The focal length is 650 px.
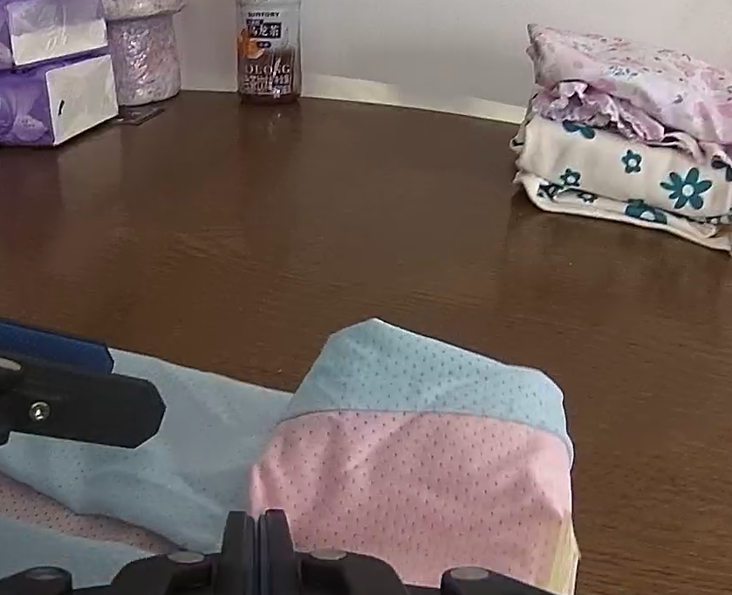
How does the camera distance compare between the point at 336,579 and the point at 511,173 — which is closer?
the point at 336,579

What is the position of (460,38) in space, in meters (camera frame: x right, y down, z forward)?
(0.100, -0.257, 0.610)

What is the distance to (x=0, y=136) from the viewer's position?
1.619ft

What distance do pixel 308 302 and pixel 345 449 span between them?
0.455 feet

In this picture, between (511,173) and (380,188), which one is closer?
(380,188)

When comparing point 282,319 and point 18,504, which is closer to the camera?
point 18,504

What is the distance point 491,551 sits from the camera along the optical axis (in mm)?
151

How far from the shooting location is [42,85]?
465mm

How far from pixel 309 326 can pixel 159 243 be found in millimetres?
119

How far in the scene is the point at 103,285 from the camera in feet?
1.010

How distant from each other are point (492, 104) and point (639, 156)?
0.850ft

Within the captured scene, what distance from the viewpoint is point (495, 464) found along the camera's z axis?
0.165 metres

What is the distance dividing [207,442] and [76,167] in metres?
0.342

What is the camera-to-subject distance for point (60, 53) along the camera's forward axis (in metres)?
0.472

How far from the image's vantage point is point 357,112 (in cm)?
60.3

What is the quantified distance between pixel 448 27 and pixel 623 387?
1.504 feet

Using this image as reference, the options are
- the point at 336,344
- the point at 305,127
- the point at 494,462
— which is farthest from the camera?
the point at 305,127

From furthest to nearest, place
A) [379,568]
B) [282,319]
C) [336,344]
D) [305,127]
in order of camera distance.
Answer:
[305,127]
[282,319]
[336,344]
[379,568]

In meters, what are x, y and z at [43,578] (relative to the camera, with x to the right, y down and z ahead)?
(-0.044, 0.039, 0.076)

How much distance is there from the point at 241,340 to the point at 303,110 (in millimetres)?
381

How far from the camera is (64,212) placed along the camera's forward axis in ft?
1.269

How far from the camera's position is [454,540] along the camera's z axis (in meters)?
0.155

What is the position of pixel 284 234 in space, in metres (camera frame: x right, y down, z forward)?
(-0.045, -0.036, 0.367)
